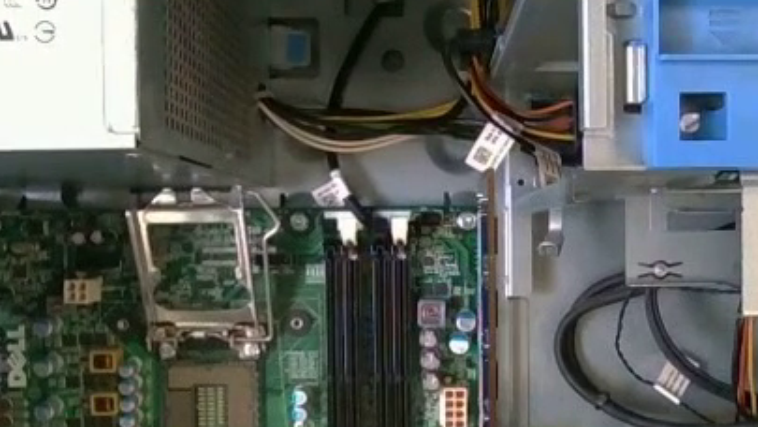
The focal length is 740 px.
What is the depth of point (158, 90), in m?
0.188
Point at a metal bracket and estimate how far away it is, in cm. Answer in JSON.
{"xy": [244, 328], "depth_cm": 31.4}
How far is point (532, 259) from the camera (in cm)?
33.2
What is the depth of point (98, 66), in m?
0.174
